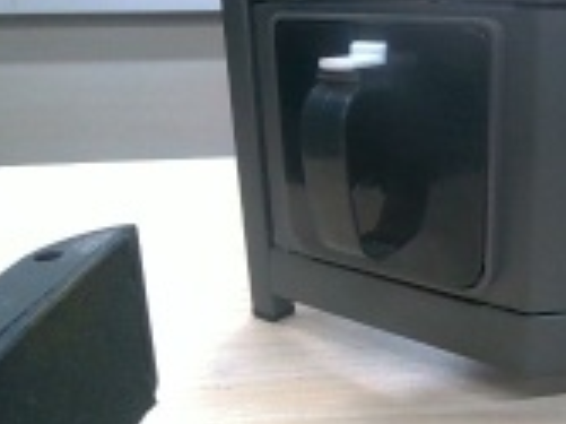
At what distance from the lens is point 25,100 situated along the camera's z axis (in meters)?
1.595

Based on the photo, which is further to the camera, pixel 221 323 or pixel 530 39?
pixel 221 323

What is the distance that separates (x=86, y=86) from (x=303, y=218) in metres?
1.414

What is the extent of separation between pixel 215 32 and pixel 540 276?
4.709 ft

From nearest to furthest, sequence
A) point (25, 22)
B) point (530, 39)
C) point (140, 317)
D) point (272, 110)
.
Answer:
point (140, 317), point (530, 39), point (272, 110), point (25, 22)

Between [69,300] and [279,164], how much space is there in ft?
0.593

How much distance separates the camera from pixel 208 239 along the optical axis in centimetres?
38.5

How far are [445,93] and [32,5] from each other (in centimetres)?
146.0

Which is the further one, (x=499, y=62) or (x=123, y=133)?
(x=123, y=133)

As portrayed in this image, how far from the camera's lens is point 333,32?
0.225 m

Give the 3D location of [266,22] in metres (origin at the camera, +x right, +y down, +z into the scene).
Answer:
(-0.005, -0.062, 0.244)

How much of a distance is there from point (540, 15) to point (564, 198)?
0.050 m

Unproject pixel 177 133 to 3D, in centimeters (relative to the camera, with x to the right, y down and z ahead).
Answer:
(-21.3, -16.5, 163.0)

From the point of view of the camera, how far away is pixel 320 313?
291mm

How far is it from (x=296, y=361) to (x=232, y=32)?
0.372 ft

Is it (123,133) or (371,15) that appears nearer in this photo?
(371,15)

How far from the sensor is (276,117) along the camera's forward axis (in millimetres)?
253

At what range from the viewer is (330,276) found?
0.844ft

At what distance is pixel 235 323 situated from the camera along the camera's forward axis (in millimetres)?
288

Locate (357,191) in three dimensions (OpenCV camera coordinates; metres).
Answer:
(0.021, -0.006, 0.205)

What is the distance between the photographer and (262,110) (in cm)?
25.6

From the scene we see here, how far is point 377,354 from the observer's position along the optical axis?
257 millimetres

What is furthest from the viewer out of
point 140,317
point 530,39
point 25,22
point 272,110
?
point 25,22
